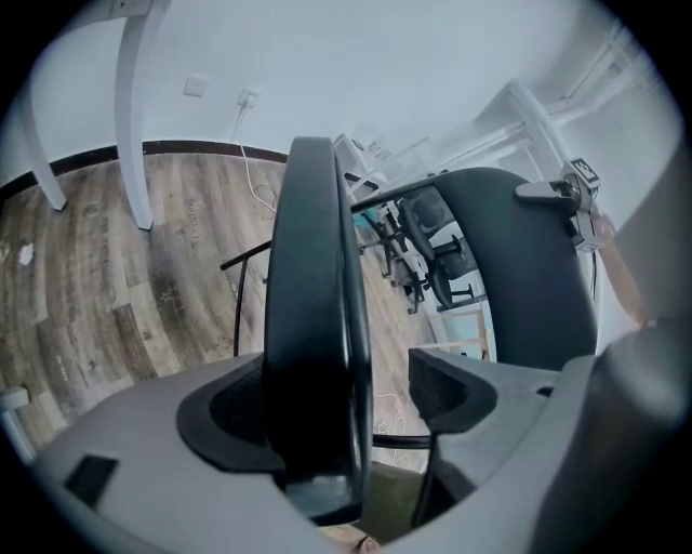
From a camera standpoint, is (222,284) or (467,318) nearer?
(222,284)

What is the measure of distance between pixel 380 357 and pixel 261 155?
1.67 m

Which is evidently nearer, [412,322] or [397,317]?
[397,317]

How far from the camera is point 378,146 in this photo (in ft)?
3.20

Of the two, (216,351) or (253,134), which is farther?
(253,134)

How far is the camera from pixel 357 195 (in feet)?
5.76

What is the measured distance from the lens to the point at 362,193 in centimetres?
186.4

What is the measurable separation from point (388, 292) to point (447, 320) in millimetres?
1589

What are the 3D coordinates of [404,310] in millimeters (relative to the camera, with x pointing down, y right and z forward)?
(386, 654, 1714)

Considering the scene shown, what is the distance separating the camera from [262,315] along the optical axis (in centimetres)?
67.0

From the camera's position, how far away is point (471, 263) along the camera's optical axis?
1561 millimetres

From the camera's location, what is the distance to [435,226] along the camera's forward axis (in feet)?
4.91

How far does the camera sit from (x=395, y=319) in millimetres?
1498

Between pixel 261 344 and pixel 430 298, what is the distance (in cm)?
243.5

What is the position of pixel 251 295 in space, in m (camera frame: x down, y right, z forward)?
(0.093, -0.414, 0.659)

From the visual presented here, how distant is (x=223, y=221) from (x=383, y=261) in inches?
56.02

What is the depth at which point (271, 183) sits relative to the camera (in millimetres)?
914
